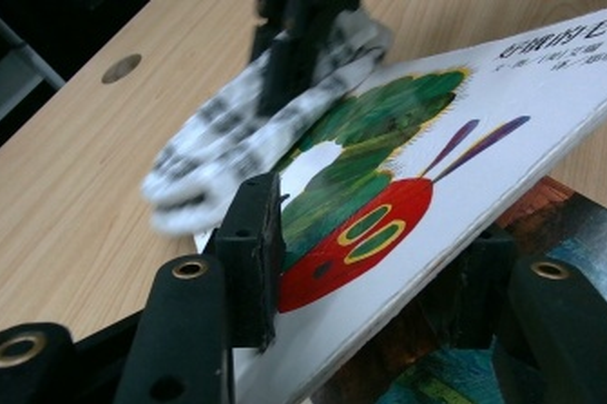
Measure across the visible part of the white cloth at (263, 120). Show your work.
Real span ≈ 4.3 cm
Endpoints: (227, 85), (289, 146)
Span in the image = sqrt((289 - 227)^2 + (146 - 85)^2) = 87 px
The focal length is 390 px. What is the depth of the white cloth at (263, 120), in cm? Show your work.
Depth = focal length * real span / span in the image = 390 * 4.3 / 87 = 19.3 cm
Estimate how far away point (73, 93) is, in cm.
41.7
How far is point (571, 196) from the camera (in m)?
0.16
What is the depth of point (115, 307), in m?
0.21
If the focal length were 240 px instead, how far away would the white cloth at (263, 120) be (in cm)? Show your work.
Depth = focal length * real span / span in the image = 240 * 4.3 / 87 = 11.9 cm
